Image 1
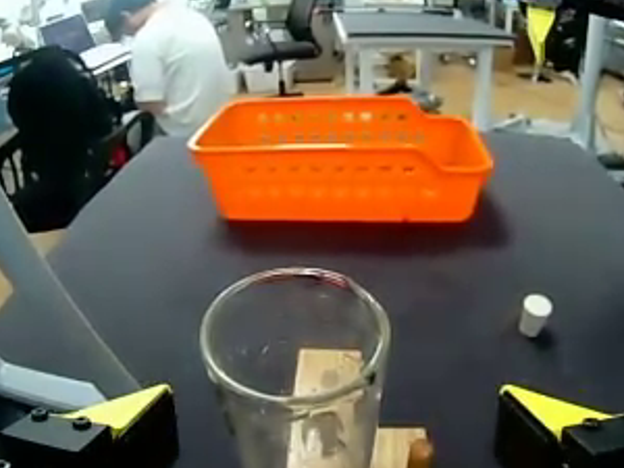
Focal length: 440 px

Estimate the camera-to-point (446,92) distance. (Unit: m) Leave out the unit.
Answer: 3.38
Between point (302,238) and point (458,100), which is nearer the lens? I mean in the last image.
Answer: point (302,238)
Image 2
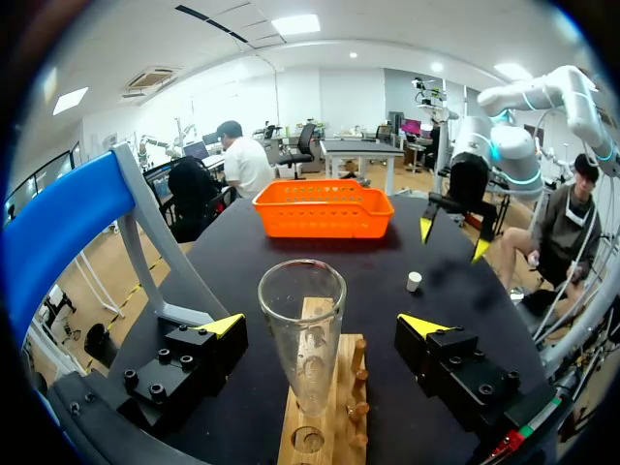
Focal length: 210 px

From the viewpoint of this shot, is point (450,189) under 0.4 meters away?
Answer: yes
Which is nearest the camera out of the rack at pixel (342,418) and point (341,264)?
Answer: rack at pixel (342,418)
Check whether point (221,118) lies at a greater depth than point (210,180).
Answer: yes
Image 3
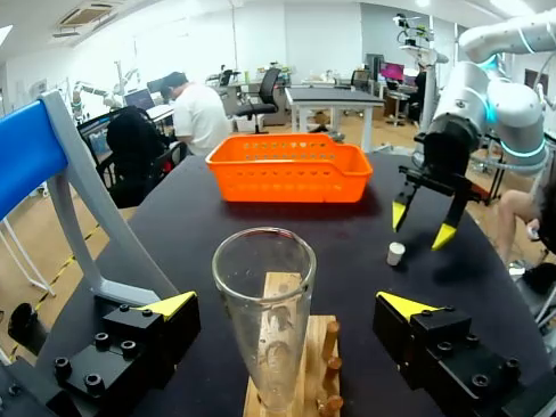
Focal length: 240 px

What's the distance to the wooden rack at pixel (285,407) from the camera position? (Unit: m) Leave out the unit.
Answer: 0.15
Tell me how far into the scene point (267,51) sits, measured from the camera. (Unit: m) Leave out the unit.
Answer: 4.21
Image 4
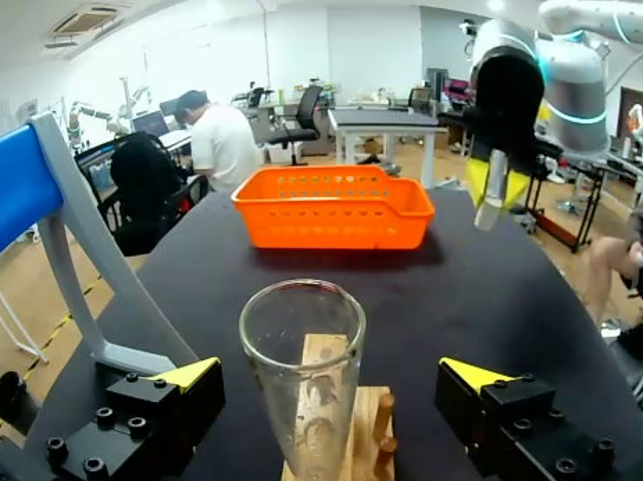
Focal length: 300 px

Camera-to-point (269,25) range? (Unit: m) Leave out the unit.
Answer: 4.04
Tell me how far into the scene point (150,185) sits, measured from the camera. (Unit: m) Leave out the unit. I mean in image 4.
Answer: 1.05
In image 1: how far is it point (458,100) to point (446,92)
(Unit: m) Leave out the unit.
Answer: 0.25
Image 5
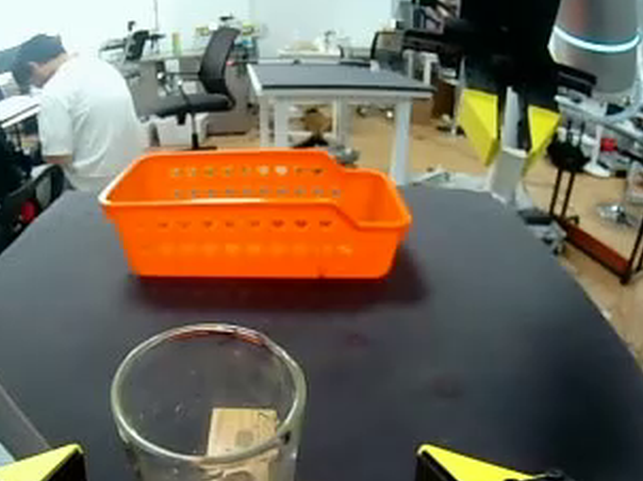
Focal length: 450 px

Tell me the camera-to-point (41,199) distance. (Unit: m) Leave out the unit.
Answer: 1.15
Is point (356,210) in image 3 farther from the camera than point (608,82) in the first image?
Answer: no
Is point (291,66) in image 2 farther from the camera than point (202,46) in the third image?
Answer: no
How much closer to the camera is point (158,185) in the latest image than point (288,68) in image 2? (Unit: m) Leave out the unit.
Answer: 3.10
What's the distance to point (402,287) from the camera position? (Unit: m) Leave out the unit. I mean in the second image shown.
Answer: 0.32
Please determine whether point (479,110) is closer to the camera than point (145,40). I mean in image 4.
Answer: yes
